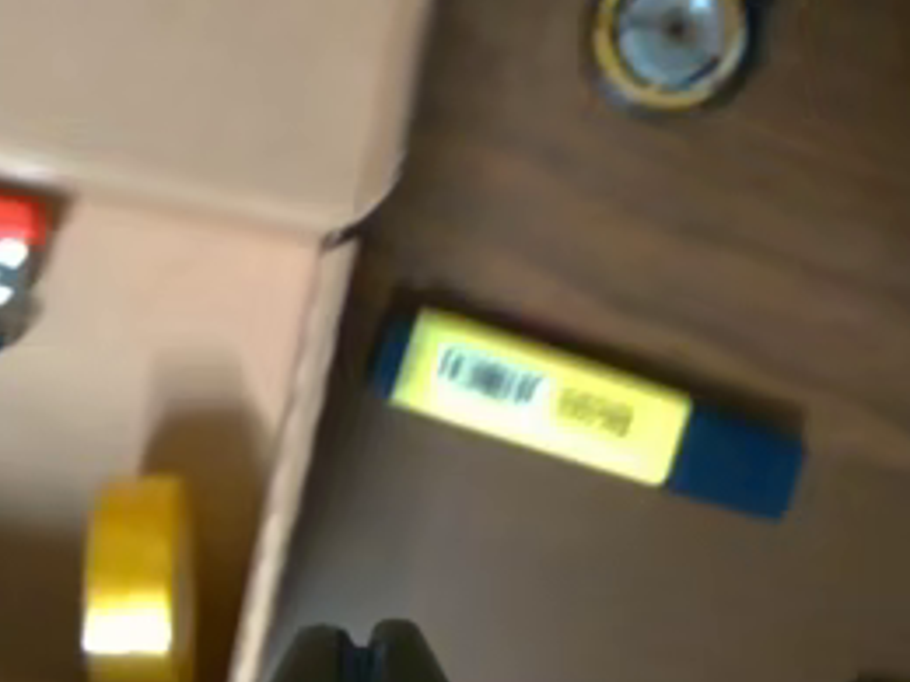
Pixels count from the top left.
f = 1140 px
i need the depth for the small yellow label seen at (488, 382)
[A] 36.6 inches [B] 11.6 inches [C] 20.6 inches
[B] 11.6 inches
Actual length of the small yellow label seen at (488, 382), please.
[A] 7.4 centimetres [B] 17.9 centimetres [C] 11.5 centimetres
[A] 7.4 centimetres
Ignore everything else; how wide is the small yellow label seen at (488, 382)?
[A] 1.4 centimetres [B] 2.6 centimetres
[B] 2.6 centimetres
